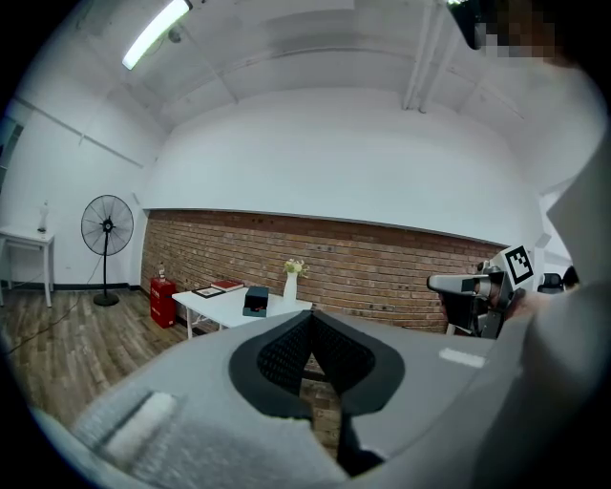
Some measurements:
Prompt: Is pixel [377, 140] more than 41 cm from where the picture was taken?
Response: Yes.

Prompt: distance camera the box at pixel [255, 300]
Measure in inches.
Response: Around 34.1 in.

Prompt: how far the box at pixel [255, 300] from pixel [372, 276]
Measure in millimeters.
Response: Around 880 mm.

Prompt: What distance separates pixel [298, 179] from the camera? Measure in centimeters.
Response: Around 111.5 cm.

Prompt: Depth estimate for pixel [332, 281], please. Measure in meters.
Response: Around 1.114 m.

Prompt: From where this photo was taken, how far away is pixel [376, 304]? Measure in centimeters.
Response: Around 102.7 cm.

